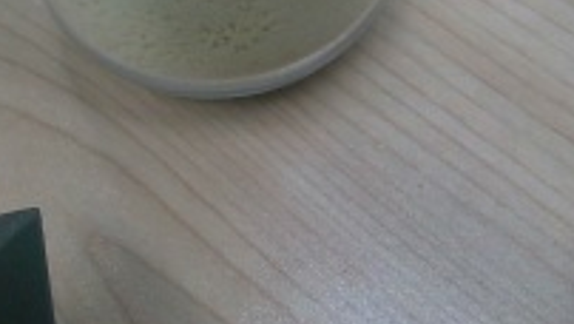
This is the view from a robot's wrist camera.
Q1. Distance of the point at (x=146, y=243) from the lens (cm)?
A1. 10.7cm.

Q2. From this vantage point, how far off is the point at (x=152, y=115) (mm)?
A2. 120mm.

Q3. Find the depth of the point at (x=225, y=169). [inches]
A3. 4.5in.

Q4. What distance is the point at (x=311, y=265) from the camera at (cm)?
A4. 10.5cm.

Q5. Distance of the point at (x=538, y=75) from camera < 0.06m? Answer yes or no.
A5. No.

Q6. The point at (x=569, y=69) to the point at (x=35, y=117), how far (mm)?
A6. 106mm.

